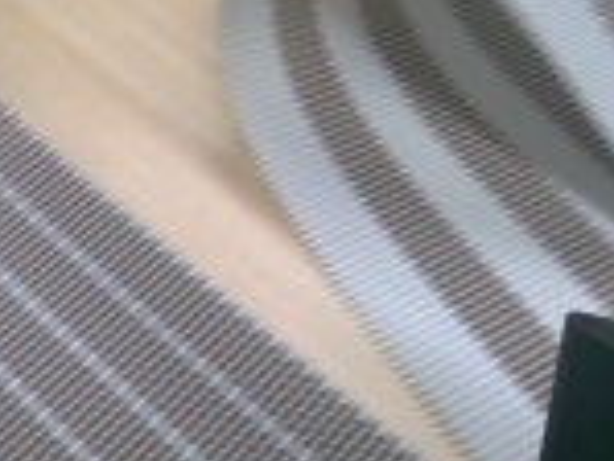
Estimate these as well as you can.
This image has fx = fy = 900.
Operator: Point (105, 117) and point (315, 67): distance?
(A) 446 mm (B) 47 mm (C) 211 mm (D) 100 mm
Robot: B
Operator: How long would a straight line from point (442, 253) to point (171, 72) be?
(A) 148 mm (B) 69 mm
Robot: B
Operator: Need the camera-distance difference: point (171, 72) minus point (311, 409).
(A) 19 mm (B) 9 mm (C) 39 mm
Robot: C
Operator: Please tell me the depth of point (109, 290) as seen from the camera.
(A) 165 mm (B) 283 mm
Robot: A
